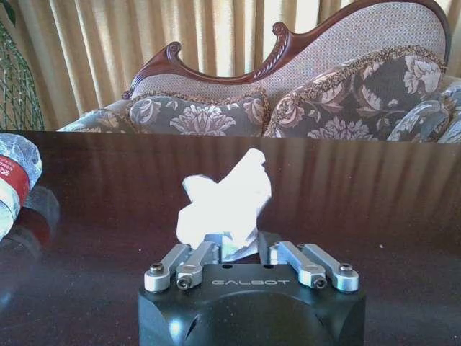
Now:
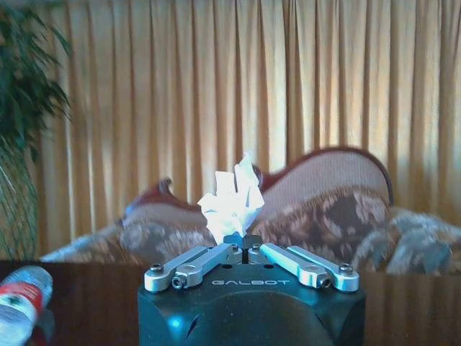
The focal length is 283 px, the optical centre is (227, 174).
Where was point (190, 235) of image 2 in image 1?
[207, 109]
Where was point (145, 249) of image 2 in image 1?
[157, 123]
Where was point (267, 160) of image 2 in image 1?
[294, 17]
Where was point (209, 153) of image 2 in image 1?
[223, 10]
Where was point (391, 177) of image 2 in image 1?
[445, 40]
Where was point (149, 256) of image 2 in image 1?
[163, 130]
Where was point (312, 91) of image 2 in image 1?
out of view
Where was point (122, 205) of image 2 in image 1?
[126, 77]
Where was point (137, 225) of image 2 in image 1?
[146, 99]
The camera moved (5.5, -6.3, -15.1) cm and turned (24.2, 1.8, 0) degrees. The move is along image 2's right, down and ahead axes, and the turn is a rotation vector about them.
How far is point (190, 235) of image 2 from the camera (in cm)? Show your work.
Match in image 1: (207, 109)
Lens distortion: small
Corrected for the turn = (207, 109) rotated by (-24.2, -1.8, 0) degrees = (198, 230)
Parallax in x = 198 - 190 = 8 px, too small to triangulate
Depth ~ 155.5 cm
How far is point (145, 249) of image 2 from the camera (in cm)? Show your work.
Match in image 1: (157, 123)
Lens distortion: small
Corrected for the turn = (157, 123) rotated by (-24.2, -1.8, 0) degrees = (146, 245)
Parallax in y = 245 - 249 = -4 px, too small to triangulate
Depth ~ 150.6 cm
